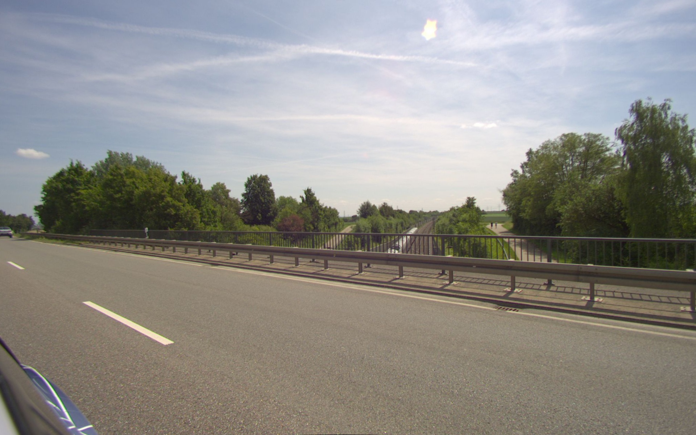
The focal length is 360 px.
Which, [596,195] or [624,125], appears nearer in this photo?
[624,125]

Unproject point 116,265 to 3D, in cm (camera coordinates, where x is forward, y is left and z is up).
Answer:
(1378, 861, -181)

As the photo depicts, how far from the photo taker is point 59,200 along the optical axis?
1830 inches

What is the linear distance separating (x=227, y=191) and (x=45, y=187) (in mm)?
29235

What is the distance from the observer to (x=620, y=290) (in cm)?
685

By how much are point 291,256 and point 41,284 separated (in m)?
6.42

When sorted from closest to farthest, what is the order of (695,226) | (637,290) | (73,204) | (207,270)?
1. (637,290)
2. (207,270)
3. (695,226)
4. (73,204)

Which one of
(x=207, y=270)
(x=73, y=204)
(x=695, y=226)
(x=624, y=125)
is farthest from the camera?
(x=73, y=204)

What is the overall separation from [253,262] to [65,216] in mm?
44094

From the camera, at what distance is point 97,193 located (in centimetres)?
3769

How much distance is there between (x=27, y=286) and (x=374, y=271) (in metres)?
8.63

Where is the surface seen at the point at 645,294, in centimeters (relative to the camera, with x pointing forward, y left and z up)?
(650, -545, -136)

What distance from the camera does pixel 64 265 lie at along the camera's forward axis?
549 inches

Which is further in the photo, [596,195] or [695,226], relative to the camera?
[596,195]

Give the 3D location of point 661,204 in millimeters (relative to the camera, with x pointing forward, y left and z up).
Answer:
(28616, -25256, 865)

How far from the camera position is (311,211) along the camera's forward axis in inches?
2823

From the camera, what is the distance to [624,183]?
99.5ft

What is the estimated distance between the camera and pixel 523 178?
69557 mm

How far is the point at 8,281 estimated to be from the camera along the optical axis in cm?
962

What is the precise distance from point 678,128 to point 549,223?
91.5ft

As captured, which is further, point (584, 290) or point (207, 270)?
point (207, 270)

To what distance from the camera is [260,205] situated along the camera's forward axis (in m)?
73.3

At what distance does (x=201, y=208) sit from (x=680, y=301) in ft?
110
